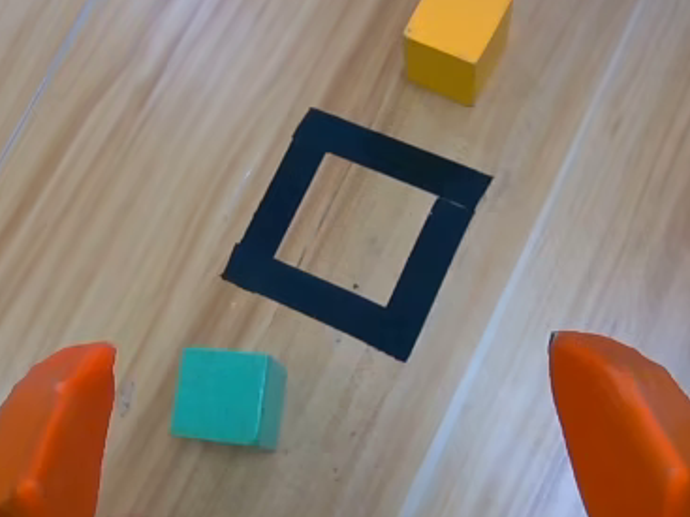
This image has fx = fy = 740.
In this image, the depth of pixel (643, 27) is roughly 387 millimeters.
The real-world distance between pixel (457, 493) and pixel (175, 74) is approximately 267 millimeters.
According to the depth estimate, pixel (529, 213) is 365 millimeters from the camera.
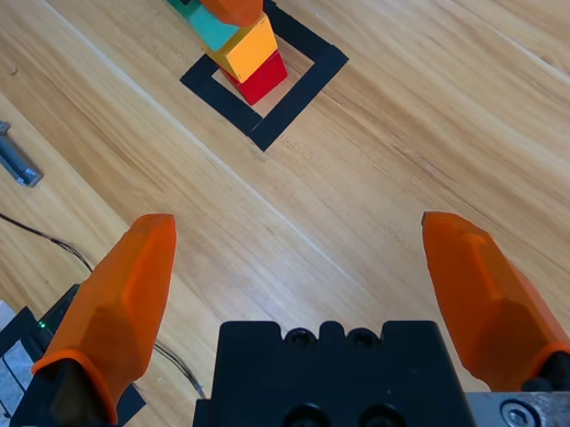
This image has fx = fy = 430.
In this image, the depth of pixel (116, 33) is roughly 383 millimeters.
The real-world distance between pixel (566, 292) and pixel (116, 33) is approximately 417 millimeters.
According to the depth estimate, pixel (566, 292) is 291 millimeters from the camera.
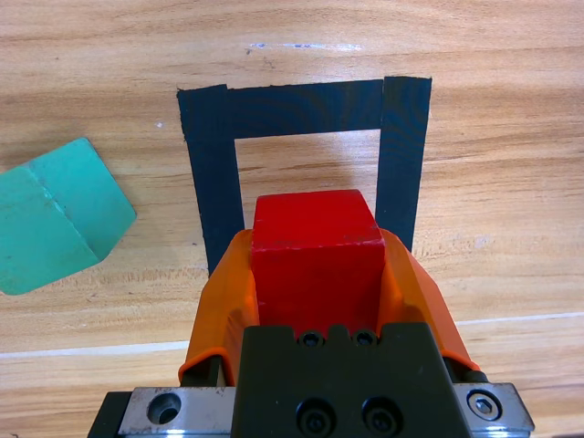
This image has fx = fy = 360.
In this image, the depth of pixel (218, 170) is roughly 156 millimeters.
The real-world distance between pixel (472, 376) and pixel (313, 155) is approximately 103 millimeters.
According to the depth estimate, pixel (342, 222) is 116 millimeters from the camera.
